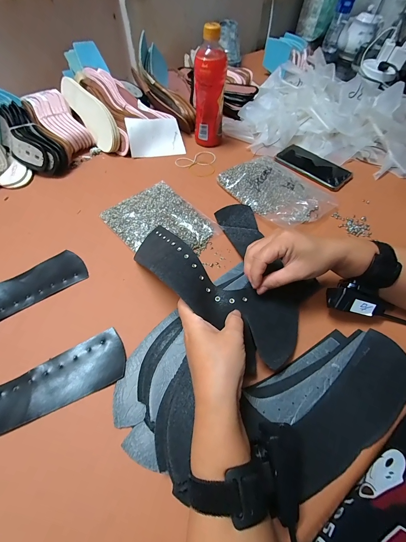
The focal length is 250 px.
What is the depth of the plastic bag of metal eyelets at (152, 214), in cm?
44.7
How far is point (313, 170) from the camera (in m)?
0.556
